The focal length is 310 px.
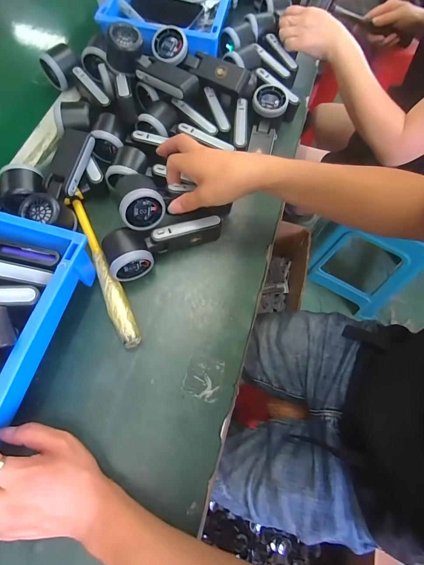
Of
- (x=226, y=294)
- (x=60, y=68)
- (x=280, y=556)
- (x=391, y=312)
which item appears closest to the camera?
(x=226, y=294)

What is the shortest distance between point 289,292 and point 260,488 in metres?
0.72

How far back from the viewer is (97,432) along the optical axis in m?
0.36

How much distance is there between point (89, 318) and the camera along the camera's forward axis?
415 mm

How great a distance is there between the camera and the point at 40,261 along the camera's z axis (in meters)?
0.36

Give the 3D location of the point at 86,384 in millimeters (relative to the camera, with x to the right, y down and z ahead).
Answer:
(-157, 128, 384)

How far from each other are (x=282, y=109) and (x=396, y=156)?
23.4 centimetres

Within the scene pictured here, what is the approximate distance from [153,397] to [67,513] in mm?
136

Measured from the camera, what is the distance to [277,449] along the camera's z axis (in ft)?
1.72

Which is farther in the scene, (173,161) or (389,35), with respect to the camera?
(389,35)

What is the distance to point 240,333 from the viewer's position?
41.3 centimetres

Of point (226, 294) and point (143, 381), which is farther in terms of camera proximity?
point (226, 294)

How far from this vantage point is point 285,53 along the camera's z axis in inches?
22.58

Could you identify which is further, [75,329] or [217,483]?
[217,483]

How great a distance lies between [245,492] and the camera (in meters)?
0.54

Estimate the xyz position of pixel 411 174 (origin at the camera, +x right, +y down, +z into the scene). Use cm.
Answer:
(25.4, -13.8, 38.9)

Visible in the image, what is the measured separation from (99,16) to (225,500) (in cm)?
87.7

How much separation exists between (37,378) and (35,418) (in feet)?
0.15

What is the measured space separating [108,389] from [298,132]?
52.5 centimetres

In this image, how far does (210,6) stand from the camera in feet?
1.89

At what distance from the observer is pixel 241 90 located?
49.9 cm

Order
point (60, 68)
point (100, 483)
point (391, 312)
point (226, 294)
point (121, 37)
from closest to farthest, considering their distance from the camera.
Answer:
point (100, 483) → point (226, 294) → point (121, 37) → point (60, 68) → point (391, 312)

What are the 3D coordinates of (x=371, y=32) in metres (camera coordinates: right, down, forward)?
(0.356, -0.559, 0.684)
